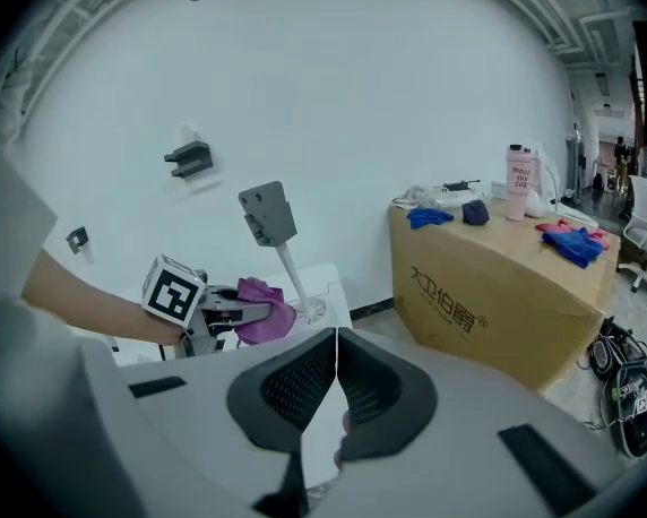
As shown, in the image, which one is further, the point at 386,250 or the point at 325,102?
the point at 386,250

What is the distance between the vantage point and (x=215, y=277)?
782 millimetres

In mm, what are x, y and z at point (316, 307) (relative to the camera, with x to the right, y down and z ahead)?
(-18, 113, 397)

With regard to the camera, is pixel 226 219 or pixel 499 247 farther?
pixel 226 219

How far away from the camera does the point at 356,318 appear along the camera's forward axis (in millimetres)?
1022

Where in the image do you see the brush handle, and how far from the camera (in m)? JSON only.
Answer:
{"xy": [269, 214], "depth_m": 0.238}

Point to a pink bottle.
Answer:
(522, 183)

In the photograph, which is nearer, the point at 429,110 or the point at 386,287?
the point at 429,110

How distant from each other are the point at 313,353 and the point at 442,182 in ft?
3.170

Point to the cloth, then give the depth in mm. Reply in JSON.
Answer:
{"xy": [274, 324], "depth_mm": 298}

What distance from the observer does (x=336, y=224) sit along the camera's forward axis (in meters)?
0.740

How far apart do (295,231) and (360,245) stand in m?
0.564

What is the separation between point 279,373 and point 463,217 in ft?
2.099

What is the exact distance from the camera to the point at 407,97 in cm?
51.6

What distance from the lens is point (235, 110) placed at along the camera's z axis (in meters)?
0.497

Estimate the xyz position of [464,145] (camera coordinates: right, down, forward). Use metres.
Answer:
(0.731, -0.598, 0.616)

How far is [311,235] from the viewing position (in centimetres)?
74.8

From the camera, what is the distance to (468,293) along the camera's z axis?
35.7cm

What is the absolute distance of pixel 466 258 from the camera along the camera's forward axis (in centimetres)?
34.9

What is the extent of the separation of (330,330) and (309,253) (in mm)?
689
